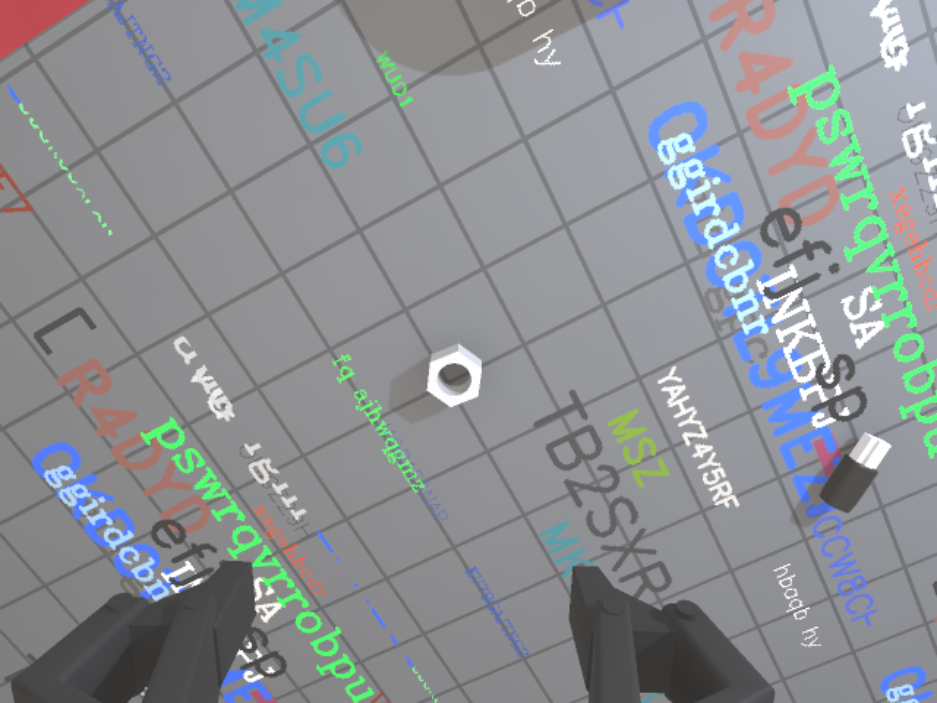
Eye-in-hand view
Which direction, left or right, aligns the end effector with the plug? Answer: Right
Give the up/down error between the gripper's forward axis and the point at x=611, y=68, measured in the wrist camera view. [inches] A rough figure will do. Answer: 6 inches up
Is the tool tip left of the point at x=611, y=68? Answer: Yes
